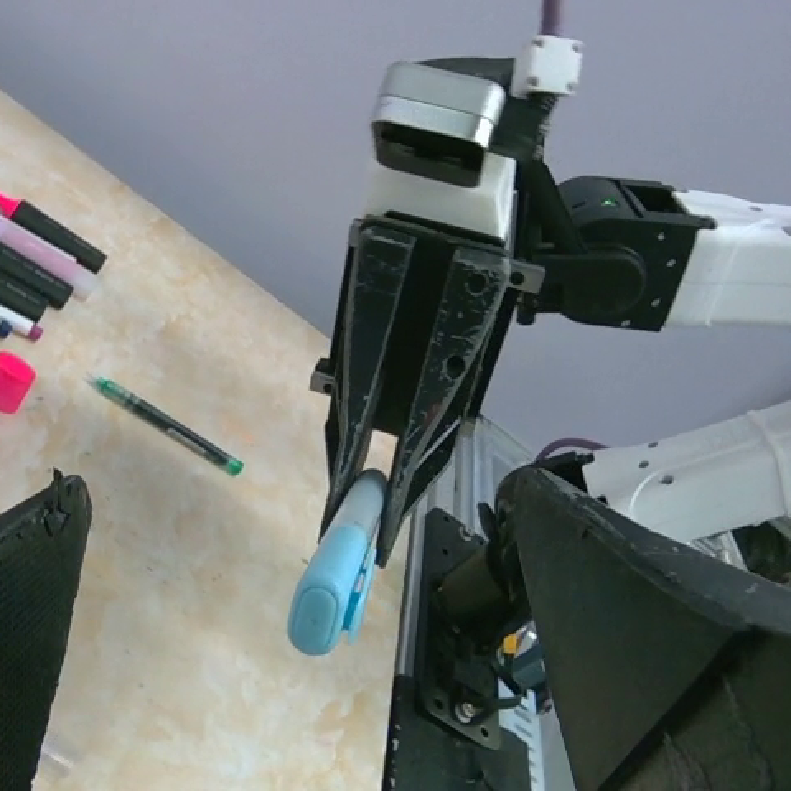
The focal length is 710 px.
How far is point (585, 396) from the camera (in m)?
0.79
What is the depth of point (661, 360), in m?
0.75
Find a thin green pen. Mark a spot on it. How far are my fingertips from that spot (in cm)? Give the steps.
Where the fingertips would meet: at (306, 488), depth ≈ 14.9 cm
Thin green pen: at (107, 388), depth ≈ 48.0 cm
Ahead = object depth − fingertip depth = 48.0 − 14.9 = 33.1 cm
Right of the fingertips ≈ -13.4 cm
Down from the fingertips ≈ -2.4 cm
Straight-line distance = √(ahead² + right² + down²) = √(33.1² + (-13.4)² + (-2.4)²) = 35.8 cm
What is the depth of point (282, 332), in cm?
67.4
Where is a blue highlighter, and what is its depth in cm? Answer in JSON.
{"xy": [336, 584], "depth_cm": 18.4}
